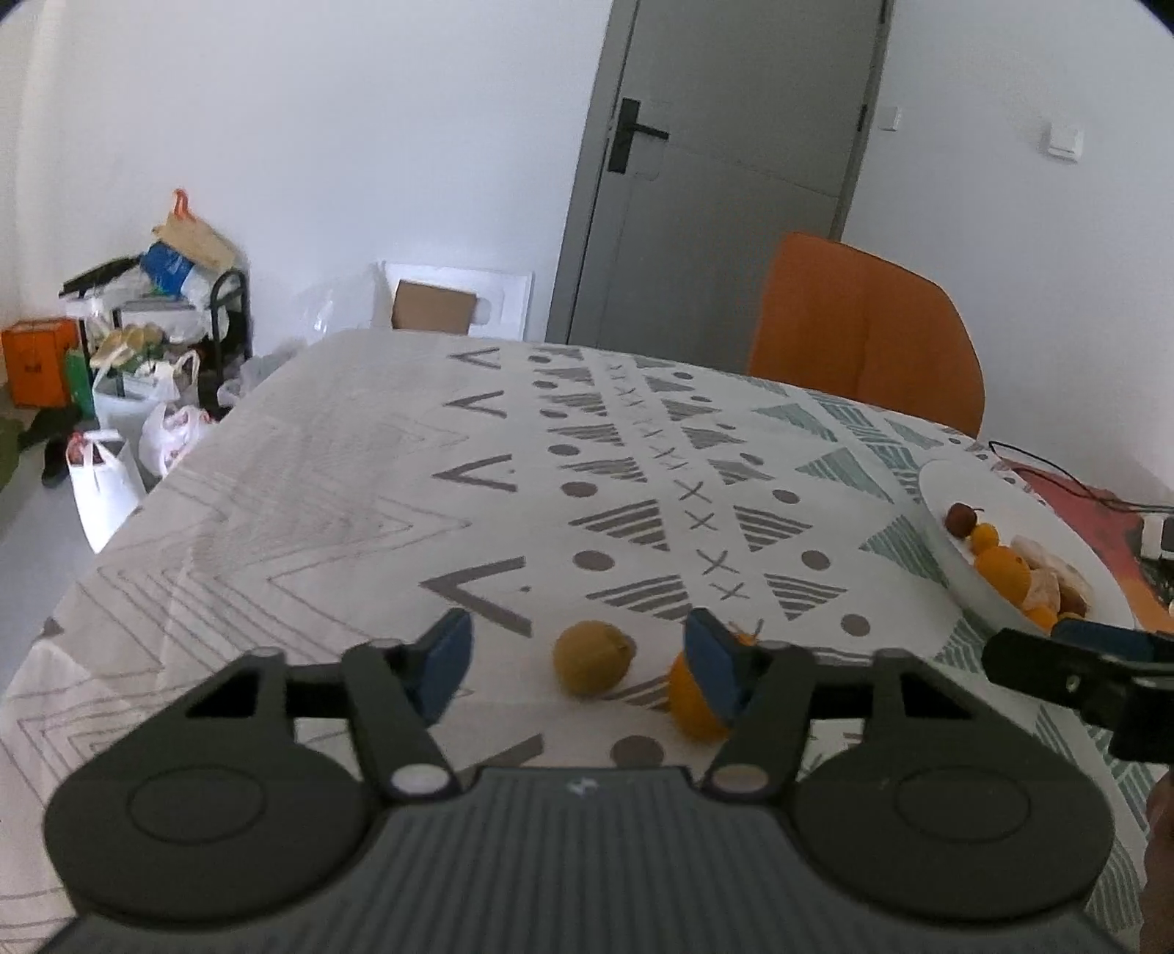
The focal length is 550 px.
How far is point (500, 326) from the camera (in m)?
1.604
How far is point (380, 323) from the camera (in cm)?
142.9
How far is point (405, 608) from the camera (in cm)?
19.7
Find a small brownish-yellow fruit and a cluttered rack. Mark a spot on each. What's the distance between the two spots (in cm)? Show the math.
Small brownish-yellow fruit: at (591, 658), depth ≈ 17.8 cm
Cluttered rack: at (140, 345), depth ≈ 122.4 cm
Difference across the image ≈ 145.2 cm
Depth difference = 122.4 - 17.8 = 104.6 cm
Total distance = √(difference across the image² + depth difference²) = √(145.2² + 104.6²) = 179.0 cm
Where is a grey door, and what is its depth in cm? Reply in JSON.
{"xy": [720, 175], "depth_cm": 141.5}
